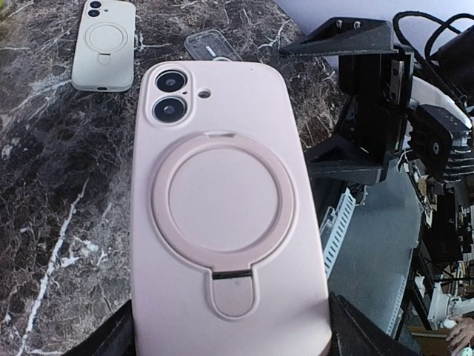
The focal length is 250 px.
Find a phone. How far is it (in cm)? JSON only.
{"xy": [229, 278], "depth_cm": 8.5}
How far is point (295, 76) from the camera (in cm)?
45.9
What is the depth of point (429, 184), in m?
2.749
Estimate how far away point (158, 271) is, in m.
0.084
